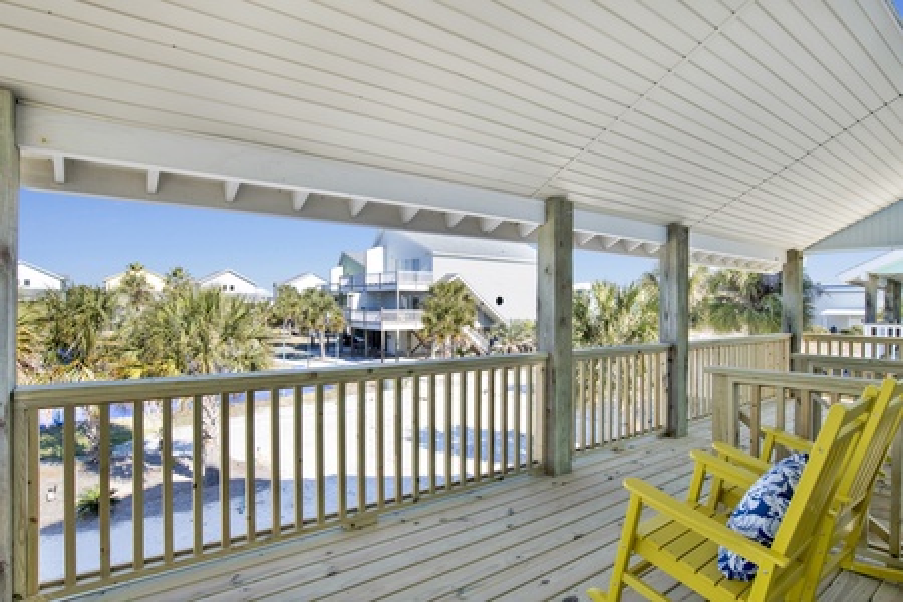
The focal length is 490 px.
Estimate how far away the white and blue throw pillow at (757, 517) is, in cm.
145.4
